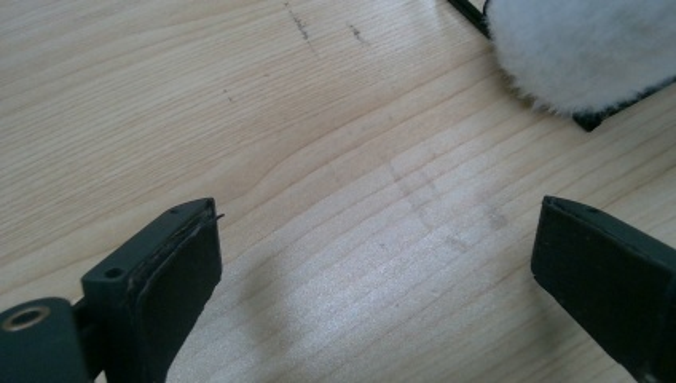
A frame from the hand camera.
Question: Which is closer: the point at (388, 304), the point at (375, 122)?
Answer: the point at (388, 304)

Question: Could you estimate how far the point at (616, 147) is from the camera?
Answer: roughly 121 mm

Question: Figure out the depth difference between the point at (171, 51) and the closer point at (622, 249)
Answer: roughly 100 mm

Question: From where this photo was taken, how far away is the point at (106, 163)?
Answer: roughly 143 mm

Question: Depth estimate for the point at (165, 305), please.
Answer: roughly 67 mm

